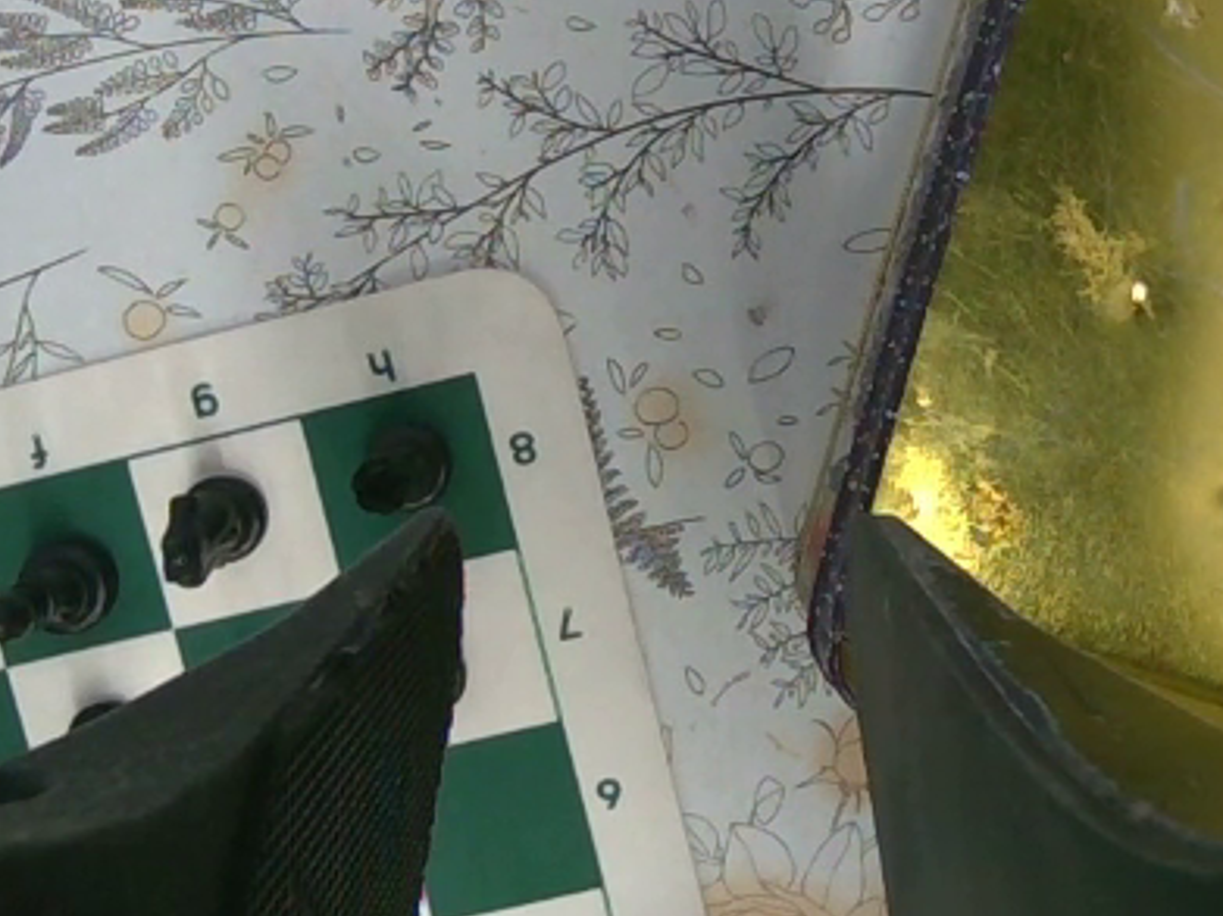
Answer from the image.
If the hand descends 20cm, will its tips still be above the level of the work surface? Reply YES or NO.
NO.
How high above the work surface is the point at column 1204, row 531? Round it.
About 0cm.
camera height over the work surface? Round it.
About 27cm.
